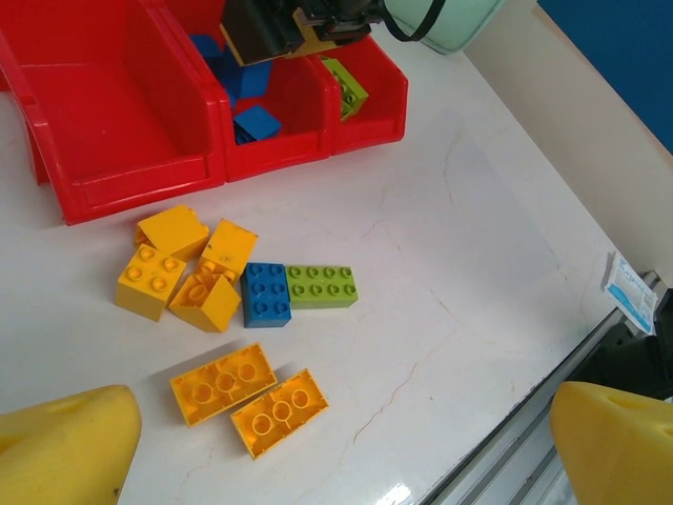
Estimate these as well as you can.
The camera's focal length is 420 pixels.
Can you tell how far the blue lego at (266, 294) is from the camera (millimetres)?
315

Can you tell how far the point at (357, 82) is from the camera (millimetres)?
497

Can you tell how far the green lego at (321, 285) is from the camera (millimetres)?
343

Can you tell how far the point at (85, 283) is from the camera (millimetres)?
278

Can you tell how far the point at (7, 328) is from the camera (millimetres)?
246

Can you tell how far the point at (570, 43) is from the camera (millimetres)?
707

